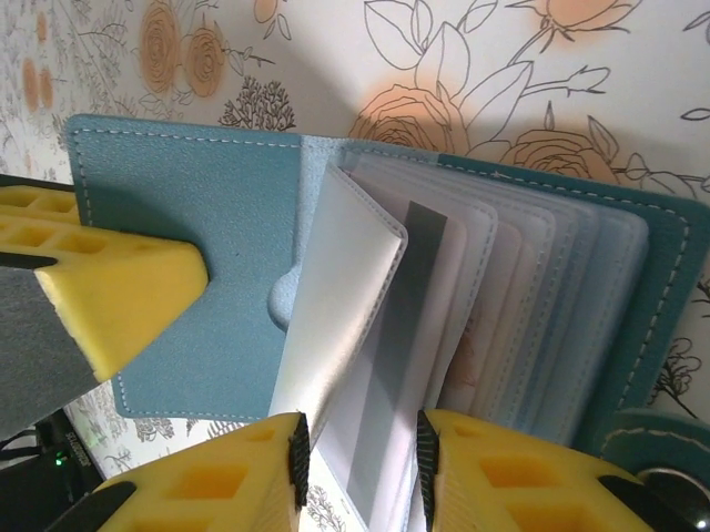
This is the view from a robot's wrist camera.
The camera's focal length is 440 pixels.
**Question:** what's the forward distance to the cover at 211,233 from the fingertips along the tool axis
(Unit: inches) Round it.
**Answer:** 2

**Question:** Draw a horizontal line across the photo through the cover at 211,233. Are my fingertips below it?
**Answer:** yes

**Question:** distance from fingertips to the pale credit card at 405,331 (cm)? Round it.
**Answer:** 2

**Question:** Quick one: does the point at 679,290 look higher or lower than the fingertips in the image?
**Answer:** higher

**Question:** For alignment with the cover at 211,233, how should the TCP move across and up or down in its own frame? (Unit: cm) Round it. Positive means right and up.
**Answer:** (-4, 3)

